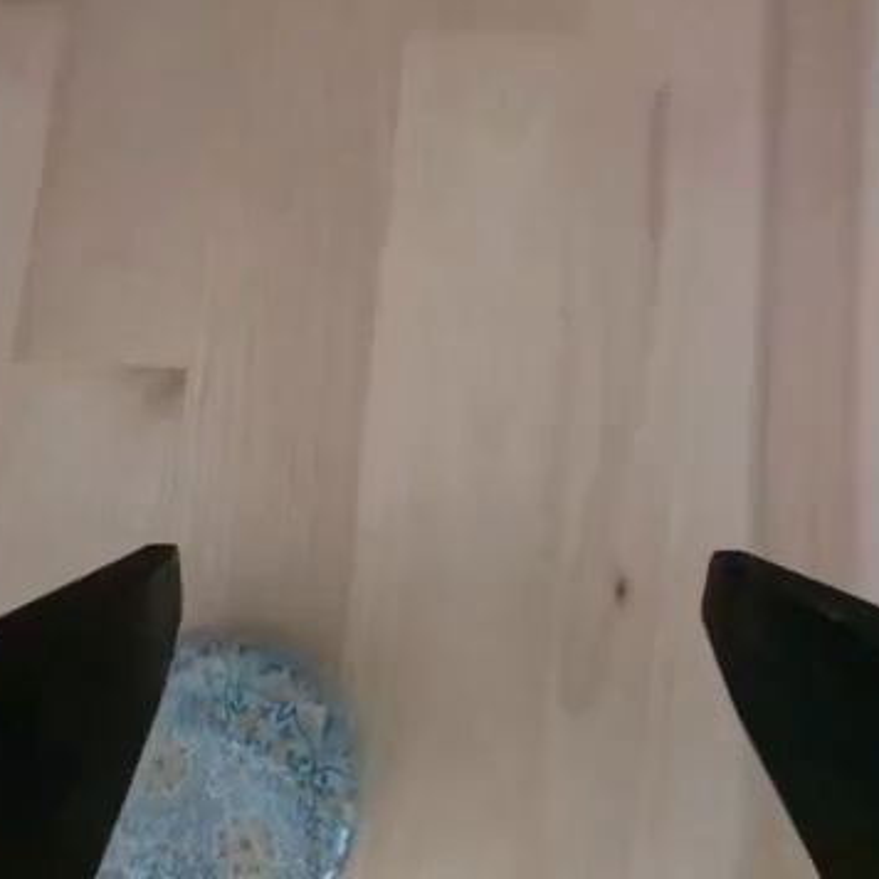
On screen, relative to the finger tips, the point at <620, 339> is higher.
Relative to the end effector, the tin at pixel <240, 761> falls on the left.
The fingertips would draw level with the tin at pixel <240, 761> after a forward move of 30mm.
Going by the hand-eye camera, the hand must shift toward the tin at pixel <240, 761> down.
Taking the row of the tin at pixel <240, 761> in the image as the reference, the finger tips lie above it.
